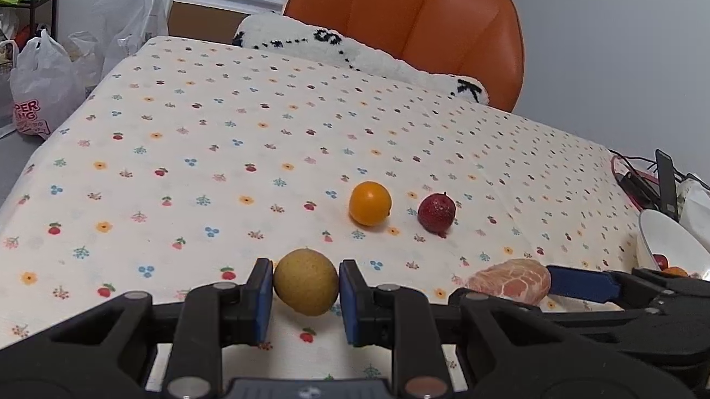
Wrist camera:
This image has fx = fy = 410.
Pretend the robot grabs the white plate seen at x=653, y=231 and brings it to the yellow-brown round fruit seen at x=305, y=275. Does the gripper carry it left or right in the frame?
=> Left
Is the yellow-brown round fruit seen at x=305, y=275 less broad than 6 cm? Write 1 for yes and 0 for no.
=> 1
Is the yellow-brown round fruit seen at x=305, y=275 at a larger or smaller distance from the camera than the white plate seen at x=653, y=231? Say farther or closer.
=> Closer
